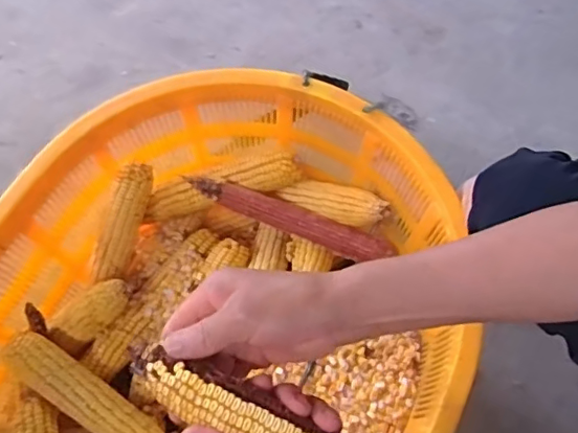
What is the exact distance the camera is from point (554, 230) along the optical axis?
1.201 feet

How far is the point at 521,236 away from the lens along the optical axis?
14.52 inches

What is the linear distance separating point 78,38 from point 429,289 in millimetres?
929

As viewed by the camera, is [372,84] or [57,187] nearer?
[57,187]

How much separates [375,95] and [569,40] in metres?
0.403

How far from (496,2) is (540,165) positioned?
0.822 meters

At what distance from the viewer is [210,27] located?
1113 mm

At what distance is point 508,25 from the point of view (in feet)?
3.626

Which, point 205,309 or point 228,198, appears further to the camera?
point 228,198

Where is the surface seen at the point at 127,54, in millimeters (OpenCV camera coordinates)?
(-289, -289, 1075)

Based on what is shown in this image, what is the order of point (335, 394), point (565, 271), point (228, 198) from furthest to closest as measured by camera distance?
point (228, 198), point (335, 394), point (565, 271)

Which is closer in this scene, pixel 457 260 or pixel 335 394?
pixel 457 260

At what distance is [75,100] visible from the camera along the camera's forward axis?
1.038 metres

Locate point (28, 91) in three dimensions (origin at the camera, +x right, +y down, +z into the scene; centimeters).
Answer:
(-44.6, -21.5, 104.1)

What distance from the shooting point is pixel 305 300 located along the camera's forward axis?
1.217 ft

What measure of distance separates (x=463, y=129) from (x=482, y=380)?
16.32 inches

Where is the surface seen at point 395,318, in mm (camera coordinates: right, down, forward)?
(68, 66, 378)

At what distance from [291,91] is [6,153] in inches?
22.99

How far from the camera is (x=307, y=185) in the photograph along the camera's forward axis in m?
0.721

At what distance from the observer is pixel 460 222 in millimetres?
583

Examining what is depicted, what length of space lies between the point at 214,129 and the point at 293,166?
10.4cm

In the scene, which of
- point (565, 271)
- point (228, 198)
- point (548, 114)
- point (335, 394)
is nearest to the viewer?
point (565, 271)

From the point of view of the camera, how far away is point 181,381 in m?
0.366
